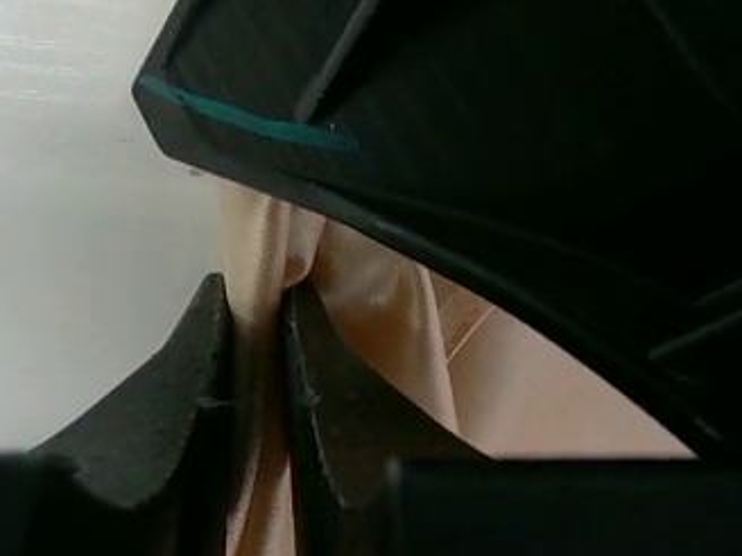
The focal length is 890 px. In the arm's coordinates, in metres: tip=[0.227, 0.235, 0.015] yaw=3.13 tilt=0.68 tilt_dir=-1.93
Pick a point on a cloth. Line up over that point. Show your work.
Cloth: pixel (480, 371)
Spot straight below the gripper: (255, 303)
Error right in the image ≈ 0.046 m
Error up in the image ≈ -0.021 m
Image right, in the arm's axes = (cos(yaw), sin(yaw)) = (cos(3.13), sin(3.13)) = (-1.000, 0.012)
Image up, in the arm's axes = (-sin(yaw), cos(yaw)) = (-0.012, -1.000)
Move = error right × image right + error up × image up = 0.046 × (-1.000, 0.012) + (-0.021) × (-0.012, -1.000) = (-0.046, 0.022) m
New position = tip + move = (0.227, 0.235) + (-0.046, 0.022) = (0.181, 0.257) m
Distance to move = √((-0.046)² + 0.022²) = 0.051 m
Already lined up (within 0.02 m)? 0.051 ≥ 0.02, so no
